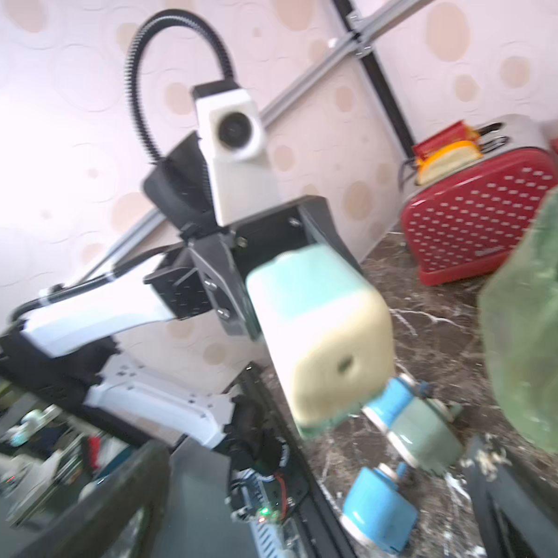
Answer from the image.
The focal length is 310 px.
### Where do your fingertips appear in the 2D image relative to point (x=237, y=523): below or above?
Above.

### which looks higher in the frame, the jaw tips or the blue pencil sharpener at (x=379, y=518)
The jaw tips.

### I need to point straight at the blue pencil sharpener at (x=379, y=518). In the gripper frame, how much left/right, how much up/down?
Right: 66 millimetres, down: 306 millimetres.

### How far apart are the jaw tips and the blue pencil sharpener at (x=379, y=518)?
346 millimetres.

